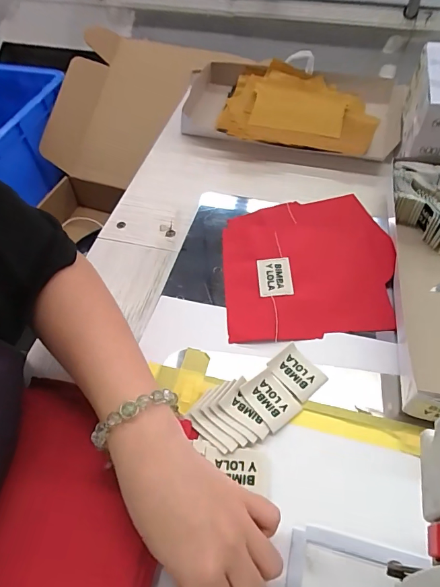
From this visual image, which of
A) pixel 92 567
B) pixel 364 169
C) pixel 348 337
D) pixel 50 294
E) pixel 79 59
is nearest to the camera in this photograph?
pixel 92 567

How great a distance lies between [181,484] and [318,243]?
304 mm

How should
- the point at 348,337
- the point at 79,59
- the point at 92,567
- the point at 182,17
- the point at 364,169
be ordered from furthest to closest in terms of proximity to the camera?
the point at 182,17 → the point at 79,59 → the point at 364,169 → the point at 348,337 → the point at 92,567

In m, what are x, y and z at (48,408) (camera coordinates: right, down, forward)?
(-0.144, 0.097, 0.331)

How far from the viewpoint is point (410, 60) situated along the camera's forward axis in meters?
0.892

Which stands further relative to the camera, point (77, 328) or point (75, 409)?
point (75, 409)

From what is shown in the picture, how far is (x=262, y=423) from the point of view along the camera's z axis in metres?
0.329

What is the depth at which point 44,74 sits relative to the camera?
83.0 cm

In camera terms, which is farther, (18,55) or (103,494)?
(18,55)

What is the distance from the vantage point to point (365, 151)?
0.557 m

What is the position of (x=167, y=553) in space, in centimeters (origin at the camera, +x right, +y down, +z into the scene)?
(-3.0, 14.9, 22.6)

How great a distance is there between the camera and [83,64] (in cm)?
84.7

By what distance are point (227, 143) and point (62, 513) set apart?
50.3 centimetres

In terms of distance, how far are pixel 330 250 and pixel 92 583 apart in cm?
36.8

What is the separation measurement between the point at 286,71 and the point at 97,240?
43.1cm

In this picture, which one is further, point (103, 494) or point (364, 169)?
point (364, 169)

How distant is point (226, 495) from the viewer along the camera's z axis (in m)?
0.252

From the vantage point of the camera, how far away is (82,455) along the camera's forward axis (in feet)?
0.999

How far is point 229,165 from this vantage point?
57.8cm

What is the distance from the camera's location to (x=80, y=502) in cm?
28.8

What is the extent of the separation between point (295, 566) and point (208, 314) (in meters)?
0.222

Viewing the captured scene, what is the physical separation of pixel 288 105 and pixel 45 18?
2.619 ft

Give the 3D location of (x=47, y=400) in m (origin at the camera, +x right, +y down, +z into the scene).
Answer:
(-0.150, 0.093, 0.341)
